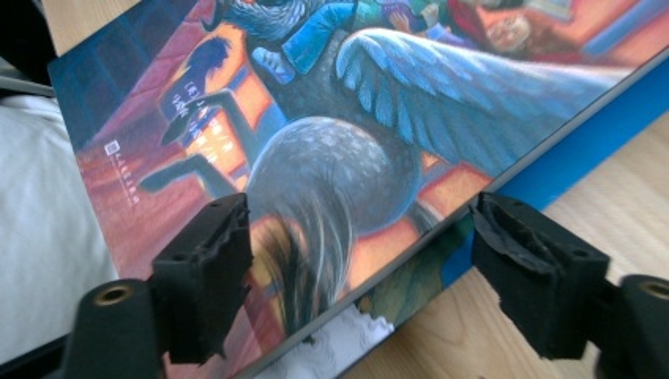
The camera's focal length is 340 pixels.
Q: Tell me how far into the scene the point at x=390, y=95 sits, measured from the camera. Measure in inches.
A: 4.3 inches
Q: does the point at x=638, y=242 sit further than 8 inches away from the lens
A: no
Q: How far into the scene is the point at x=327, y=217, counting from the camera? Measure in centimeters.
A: 10.0 centimeters
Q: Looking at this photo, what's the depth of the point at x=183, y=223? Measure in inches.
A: 4.2 inches
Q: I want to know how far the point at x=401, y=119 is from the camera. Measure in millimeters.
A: 106 millimeters
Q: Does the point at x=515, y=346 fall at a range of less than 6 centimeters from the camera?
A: no
